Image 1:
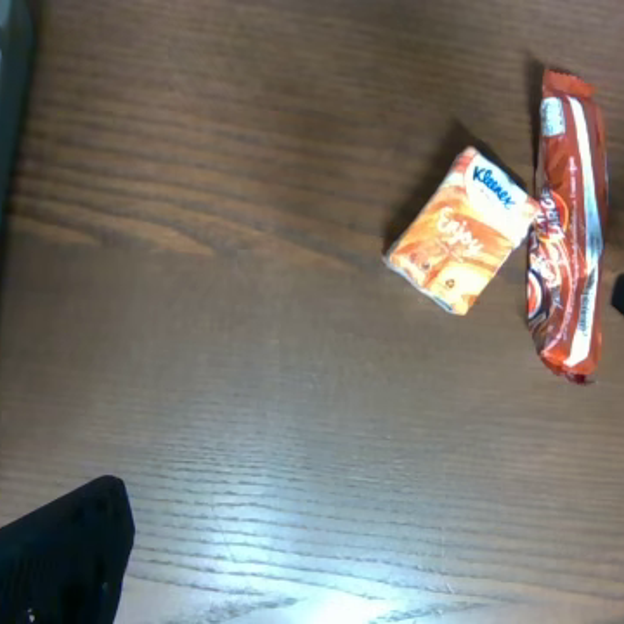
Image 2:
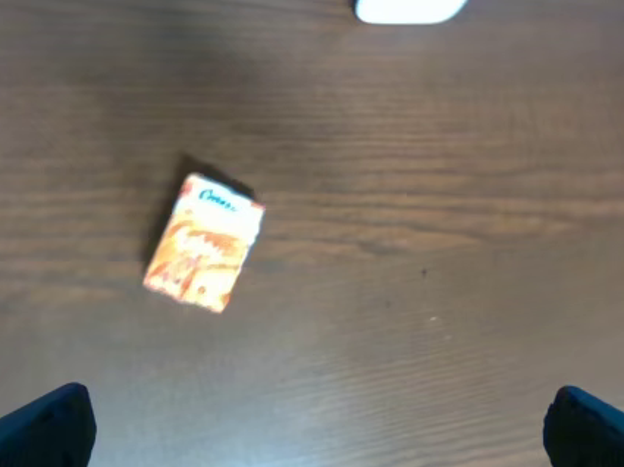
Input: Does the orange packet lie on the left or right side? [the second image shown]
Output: Left.
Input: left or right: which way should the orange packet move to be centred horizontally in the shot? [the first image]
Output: Left.
